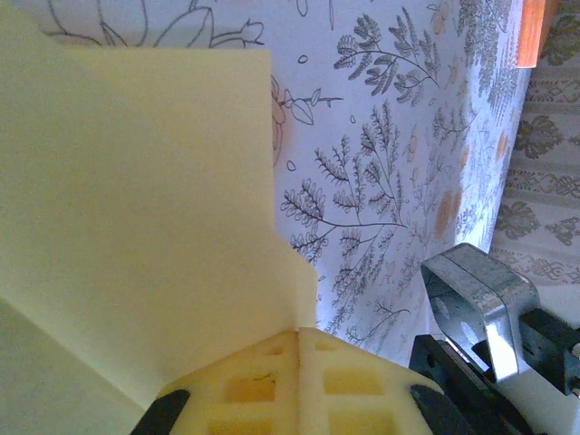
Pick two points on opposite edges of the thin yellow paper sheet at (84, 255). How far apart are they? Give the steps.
Real size ≈ 3.8 cm
Opposite edges: (33, 322), (173, 140)
Size in pixels = √((173 - 33)² + (322 - 140)²) = 230 px
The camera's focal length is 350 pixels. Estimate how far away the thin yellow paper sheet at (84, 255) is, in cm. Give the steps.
Distance from the camera = focal length · real size / size in pixels = 350 · 3.8 / 230 = 5.8 cm
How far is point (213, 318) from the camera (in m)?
0.073
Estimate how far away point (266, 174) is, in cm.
9.1
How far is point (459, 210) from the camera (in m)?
0.316
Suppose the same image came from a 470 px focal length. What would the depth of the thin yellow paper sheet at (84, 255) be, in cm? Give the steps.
Distance from the camera = focal length · real size / size in pixels = 470 · 3.8 / 230 = 7.8 cm
